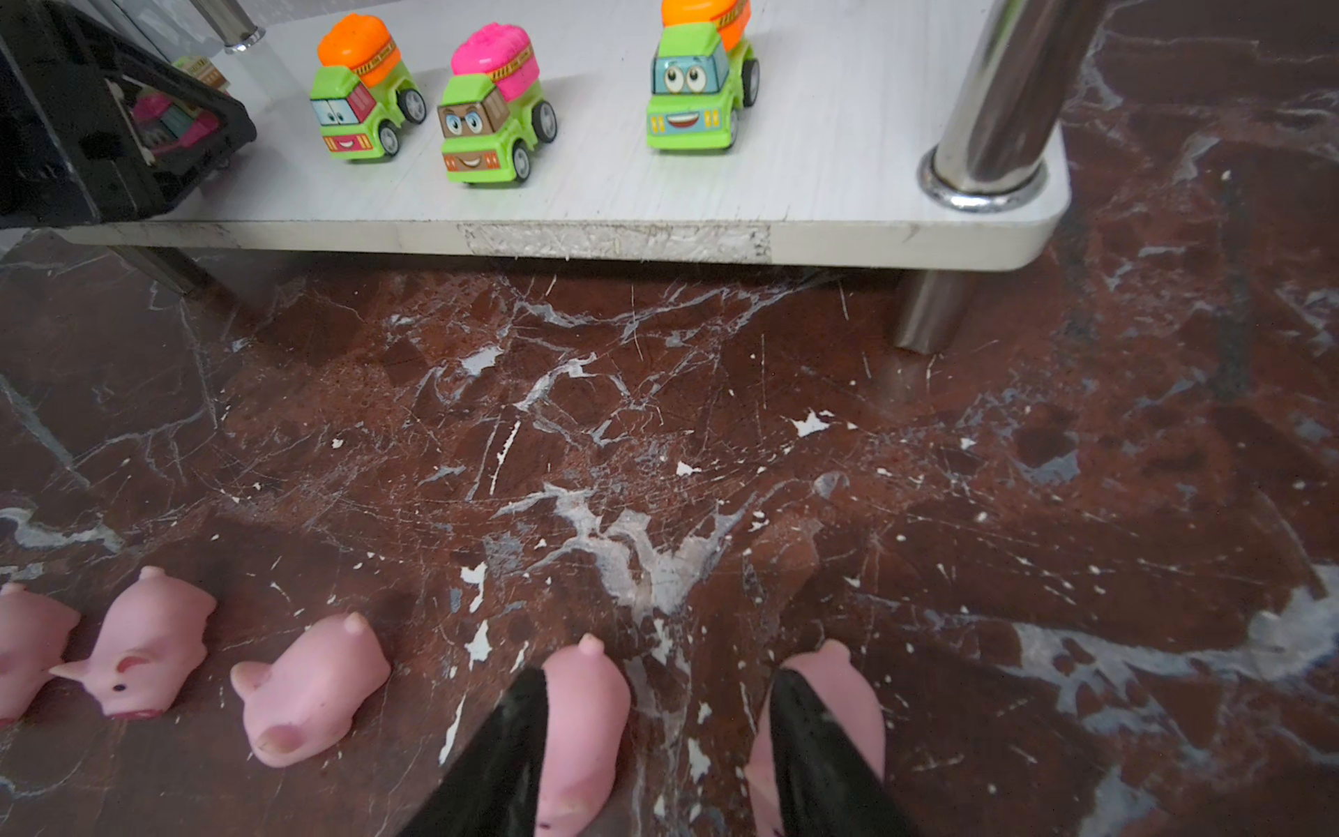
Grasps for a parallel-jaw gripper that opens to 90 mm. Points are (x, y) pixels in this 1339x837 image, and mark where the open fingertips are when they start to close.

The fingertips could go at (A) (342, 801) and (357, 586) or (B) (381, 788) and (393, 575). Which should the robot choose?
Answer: A

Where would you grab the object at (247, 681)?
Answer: [[301, 812], [369, 591]]

